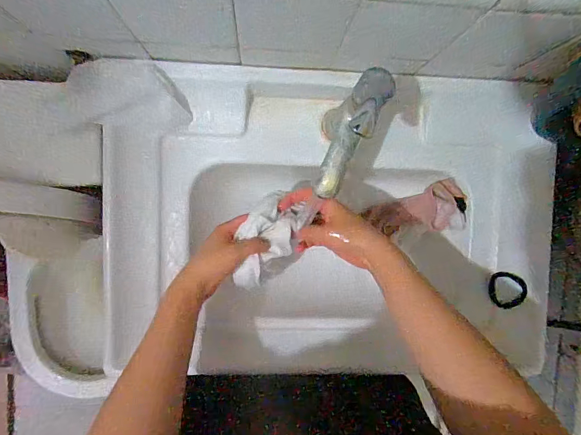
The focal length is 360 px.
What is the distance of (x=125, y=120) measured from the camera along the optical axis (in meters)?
0.44

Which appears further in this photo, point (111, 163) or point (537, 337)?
point (537, 337)

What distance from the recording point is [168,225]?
0.48 metres

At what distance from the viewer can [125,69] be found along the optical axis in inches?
16.58

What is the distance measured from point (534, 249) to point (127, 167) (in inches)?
22.08

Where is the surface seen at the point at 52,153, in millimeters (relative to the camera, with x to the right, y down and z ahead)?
(-337, -91, 505)

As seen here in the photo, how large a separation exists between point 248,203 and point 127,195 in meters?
0.16

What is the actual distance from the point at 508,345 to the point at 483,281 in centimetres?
9.3

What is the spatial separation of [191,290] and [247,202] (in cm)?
16.4

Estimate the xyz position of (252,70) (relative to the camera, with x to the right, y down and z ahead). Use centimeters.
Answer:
(-4.8, -18.3, 44.4)

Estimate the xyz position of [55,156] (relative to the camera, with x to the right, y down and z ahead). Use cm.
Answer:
(-33.3, -8.6, 50.6)

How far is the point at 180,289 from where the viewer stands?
0.39 m

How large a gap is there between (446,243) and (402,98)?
22.2 cm

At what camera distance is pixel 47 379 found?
0.41 meters

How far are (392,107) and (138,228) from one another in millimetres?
373

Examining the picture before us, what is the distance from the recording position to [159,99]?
1.456 ft

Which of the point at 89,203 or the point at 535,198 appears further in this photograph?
the point at 89,203

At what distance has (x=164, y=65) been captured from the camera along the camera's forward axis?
43.0cm

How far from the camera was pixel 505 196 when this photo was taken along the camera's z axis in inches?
19.57

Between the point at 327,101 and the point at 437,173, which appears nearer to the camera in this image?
the point at 327,101

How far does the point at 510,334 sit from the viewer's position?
1.660ft
